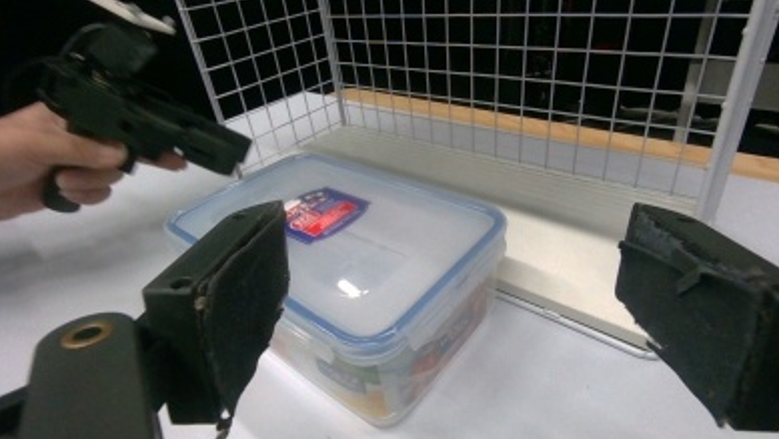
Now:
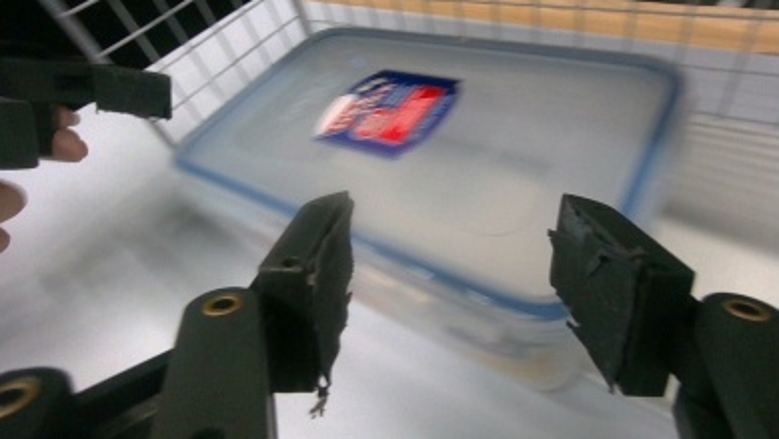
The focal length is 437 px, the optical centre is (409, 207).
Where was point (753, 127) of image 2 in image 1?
[621, 186]
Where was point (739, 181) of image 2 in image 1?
[607, 209]
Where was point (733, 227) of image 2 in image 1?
[599, 230]
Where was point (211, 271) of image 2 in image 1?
hidden
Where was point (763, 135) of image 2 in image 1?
[626, 190]
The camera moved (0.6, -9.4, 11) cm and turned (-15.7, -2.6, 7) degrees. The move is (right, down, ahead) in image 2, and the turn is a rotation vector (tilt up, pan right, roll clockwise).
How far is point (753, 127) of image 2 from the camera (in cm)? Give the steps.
In image 1: (621, 186)
Lens distortion: small
Corrected for the turn = (621, 186) rotated by (15.7, 2.6, -7) degrees = (648, 29)
Disparity in x = 648 − 753 = -105 px
Pixels from centre = 648 − 409 = 239 px
Depth = (focal length × move right − pixels from centre × move ahead) / disparity = (437 × 0.6 − 239 × 11) / (-105) = (262.2 − 2629) / (-105) = -2366.8 / (-105) = 22.5 cm
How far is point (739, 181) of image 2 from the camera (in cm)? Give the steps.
In image 1: (607, 209)
Lens distortion: small
Corrected for the turn = (607, 209) rotated by (15.7, 2.6, -7) degrees = (632, 58)
Disparity in y = 58 − 181 = -123 px
Pixels from centre = 58 − 207 = -149 px
Depth = (focal length × move down − pixels from centre × move ahead) / disparity = (437 × (-9.4) − (-149) × 11) / (-123) = (-4107.8 − (-1639)) / (-123) = -2468.8 / (-123) = 20.1 cm
